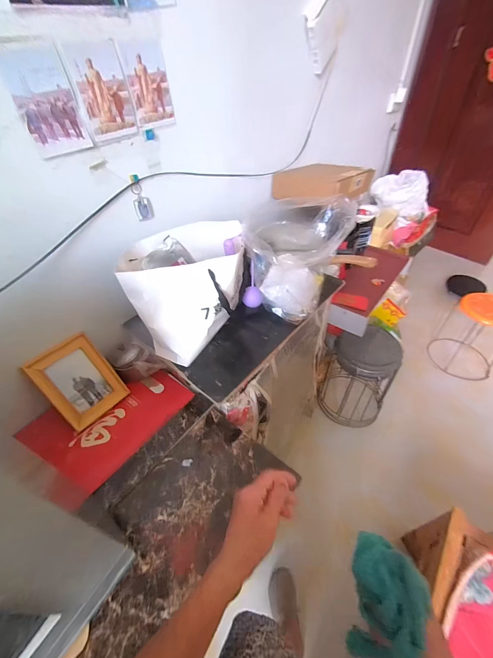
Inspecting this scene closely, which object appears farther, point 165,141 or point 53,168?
point 165,141

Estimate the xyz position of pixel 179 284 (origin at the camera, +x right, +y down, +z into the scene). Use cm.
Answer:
(-14.3, -9.5, 59.4)

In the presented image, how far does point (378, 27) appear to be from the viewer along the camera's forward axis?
4.114 feet

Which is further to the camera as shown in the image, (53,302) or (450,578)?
(450,578)

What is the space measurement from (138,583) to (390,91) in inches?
83.36

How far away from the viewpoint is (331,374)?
5.103ft

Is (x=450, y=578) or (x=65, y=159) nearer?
(x=65, y=159)

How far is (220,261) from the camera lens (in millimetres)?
589

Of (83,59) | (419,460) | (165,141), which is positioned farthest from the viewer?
(419,460)

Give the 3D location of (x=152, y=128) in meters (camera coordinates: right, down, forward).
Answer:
(-0.215, -0.458, 0.636)

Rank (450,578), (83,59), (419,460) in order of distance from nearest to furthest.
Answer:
(83,59)
(450,578)
(419,460)

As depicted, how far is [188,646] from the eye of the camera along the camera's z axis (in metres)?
0.288

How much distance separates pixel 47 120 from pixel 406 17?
65.46 inches

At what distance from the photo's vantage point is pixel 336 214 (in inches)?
25.62

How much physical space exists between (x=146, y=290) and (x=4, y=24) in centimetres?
44.0

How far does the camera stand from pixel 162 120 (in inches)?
25.43

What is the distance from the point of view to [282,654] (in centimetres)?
61.8

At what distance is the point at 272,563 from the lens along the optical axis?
1052mm

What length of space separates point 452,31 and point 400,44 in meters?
0.960

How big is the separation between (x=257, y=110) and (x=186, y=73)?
299 millimetres

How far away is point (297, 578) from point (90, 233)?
4.284ft

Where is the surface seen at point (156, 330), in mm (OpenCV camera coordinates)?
(-206, 4, 637)

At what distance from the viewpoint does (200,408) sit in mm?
708
